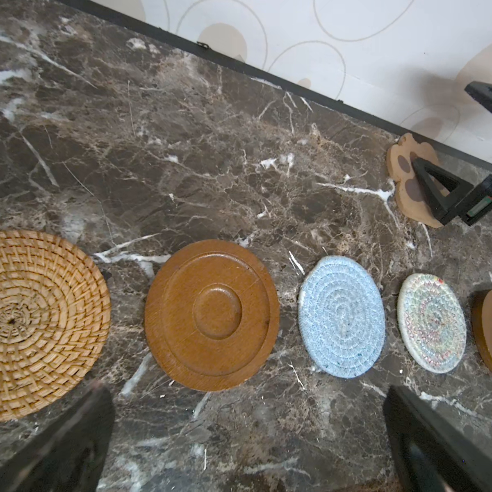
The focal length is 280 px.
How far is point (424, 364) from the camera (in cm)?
29.7
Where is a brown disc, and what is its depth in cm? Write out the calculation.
Location: (210, 311)
Endpoints: (144, 315), (279, 315)
Size in pixels = 279 - 144 = 135 px
True size ~ 10.8 cm
Depth = focal length * true size / size in pixels = 280 * 10.8 / 135 = 22.4 cm
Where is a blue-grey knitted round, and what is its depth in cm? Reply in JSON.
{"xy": [339, 303], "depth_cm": 27.3}
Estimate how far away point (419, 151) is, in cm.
39.0
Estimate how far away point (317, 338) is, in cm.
25.3
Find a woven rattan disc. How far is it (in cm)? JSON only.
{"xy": [0, 326], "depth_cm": 16.9}
